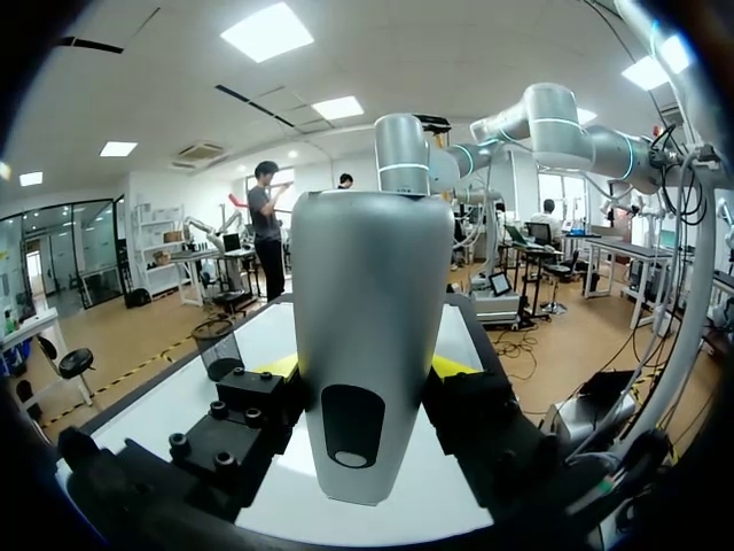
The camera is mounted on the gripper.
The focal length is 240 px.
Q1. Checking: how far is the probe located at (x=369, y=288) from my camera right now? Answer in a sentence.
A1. The estimated depth of the probe located at (x=369, y=288) from the camera is 7 cm.

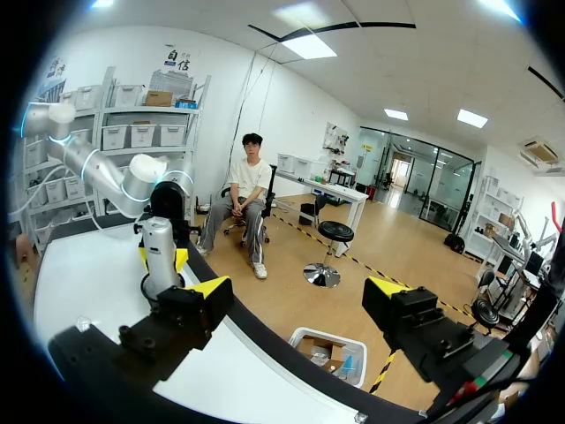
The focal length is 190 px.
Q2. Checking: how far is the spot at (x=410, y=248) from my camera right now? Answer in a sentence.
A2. The estimated depth of the spot at (x=410, y=248) from the camera is 274 cm.

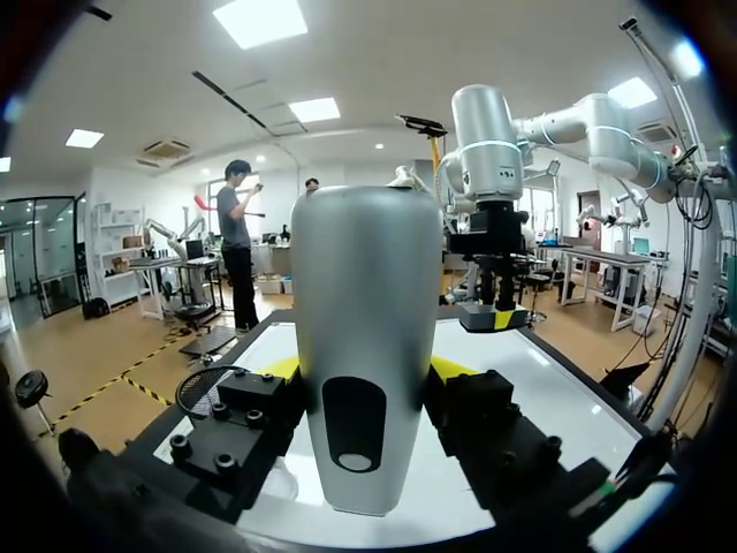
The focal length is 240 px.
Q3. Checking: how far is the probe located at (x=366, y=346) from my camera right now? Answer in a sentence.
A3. The estimated depth of the probe located at (x=366, y=346) from the camera is 8 cm.

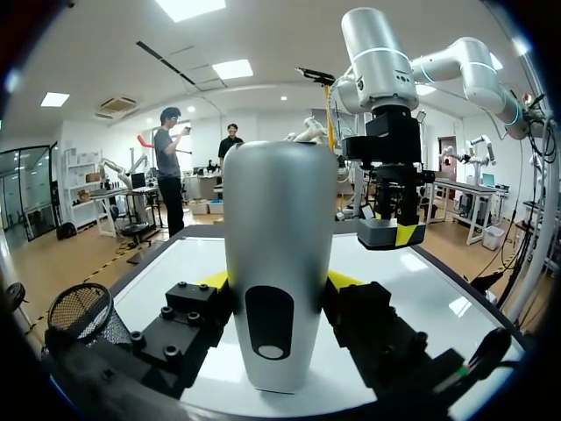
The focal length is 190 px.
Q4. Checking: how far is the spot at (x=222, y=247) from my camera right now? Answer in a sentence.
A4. The estimated depth of the spot at (x=222, y=247) from the camera is 42 cm.

